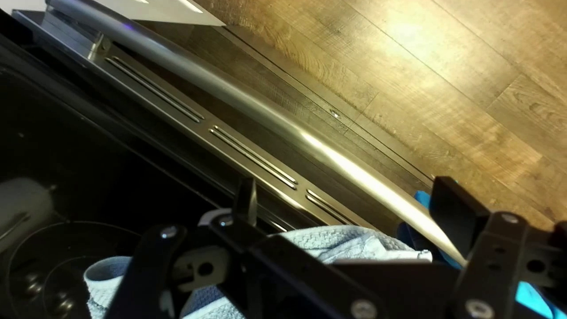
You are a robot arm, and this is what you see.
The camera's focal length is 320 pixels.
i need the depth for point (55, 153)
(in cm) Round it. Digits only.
30
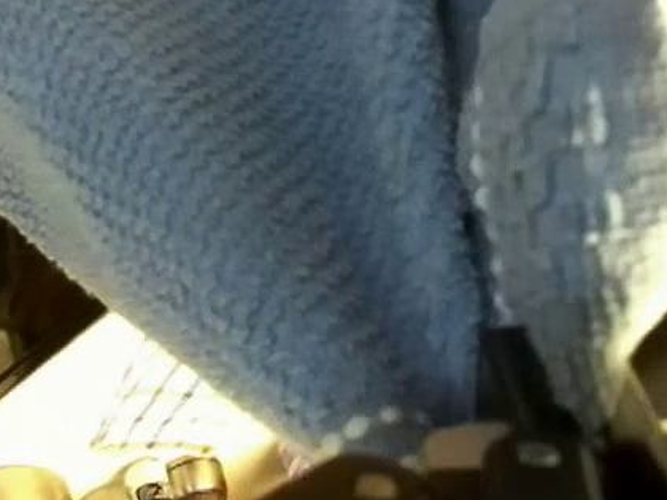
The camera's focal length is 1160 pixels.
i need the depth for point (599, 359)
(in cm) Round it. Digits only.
14
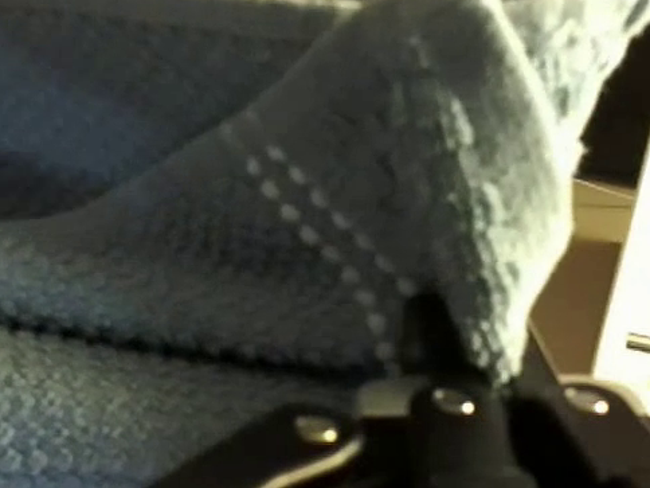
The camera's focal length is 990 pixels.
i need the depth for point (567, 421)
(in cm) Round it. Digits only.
13
